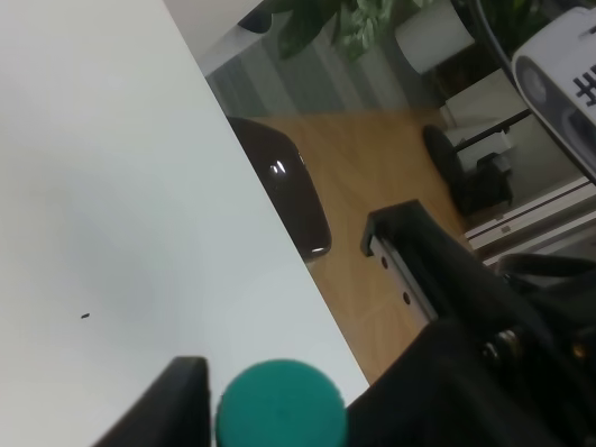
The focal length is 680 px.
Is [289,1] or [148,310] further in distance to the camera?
[289,1]

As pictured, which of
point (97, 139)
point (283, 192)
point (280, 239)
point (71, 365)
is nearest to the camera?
point (71, 365)

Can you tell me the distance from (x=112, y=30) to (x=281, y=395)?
0.482m

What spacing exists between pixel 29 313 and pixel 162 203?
0.141 metres

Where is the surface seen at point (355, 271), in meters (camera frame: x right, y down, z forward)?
(0.197, 0.164, 2.338)

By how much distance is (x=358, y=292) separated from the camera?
2299 millimetres

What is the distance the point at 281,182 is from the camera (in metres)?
1.183

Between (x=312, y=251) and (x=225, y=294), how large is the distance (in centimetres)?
67.4

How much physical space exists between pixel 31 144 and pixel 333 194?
2041 millimetres

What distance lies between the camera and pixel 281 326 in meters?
0.532

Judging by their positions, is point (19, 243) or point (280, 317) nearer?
point (19, 243)

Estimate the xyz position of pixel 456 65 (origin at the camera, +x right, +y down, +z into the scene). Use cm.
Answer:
(94.8, -94.4, 411.4)

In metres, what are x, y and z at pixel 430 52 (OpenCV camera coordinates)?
(0.741, -0.957, 3.844)

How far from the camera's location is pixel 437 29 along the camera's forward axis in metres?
3.766

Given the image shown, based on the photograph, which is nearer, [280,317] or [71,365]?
[71,365]

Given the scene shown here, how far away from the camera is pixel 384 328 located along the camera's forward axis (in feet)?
7.645

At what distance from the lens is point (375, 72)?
10.696 feet

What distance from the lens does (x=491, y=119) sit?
4000 millimetres

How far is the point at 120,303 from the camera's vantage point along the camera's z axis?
42.5cm

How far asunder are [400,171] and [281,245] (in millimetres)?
2449

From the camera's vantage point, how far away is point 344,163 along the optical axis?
8.547 ft

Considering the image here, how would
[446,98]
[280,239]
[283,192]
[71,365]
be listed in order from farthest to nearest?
[446,98], [283,192], [280,239], [71,365]

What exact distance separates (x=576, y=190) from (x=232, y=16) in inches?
113.77
